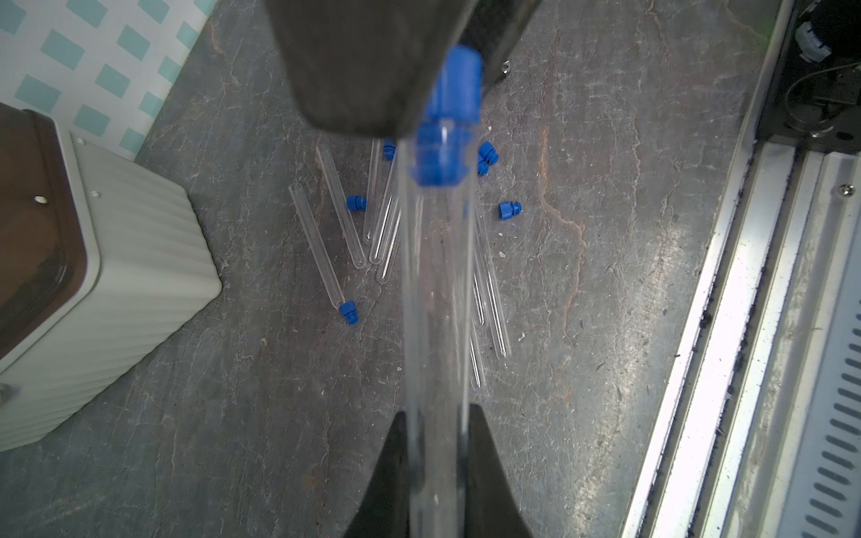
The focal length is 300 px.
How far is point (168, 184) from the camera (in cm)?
36.9
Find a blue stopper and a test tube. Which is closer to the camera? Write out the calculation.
Blue stopper: at (509, 208), depth ≈ 28.6 cm
Test tube: at (324, 155), depth ≈ 36.4 cm
Compare the depths: 28.6 < 36.4
Closer to the camera: blue stopper
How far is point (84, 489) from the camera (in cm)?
35.1
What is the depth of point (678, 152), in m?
0.28
